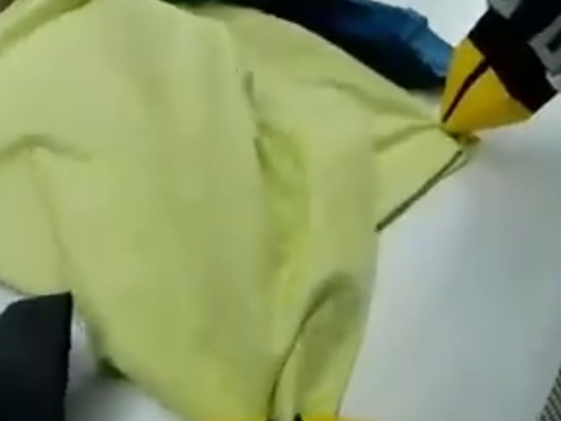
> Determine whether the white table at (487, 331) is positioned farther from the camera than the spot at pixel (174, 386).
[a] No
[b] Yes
[b] Yes
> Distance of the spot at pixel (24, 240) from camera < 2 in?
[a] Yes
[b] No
[b] No
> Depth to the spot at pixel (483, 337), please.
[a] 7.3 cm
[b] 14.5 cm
[b] 14.5 cm
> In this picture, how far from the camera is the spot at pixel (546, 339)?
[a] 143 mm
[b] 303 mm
[a] 143 mm
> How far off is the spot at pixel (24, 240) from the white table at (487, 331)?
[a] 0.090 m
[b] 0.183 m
[b] 0.183 m
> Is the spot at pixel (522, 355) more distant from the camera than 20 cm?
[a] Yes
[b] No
[b] No
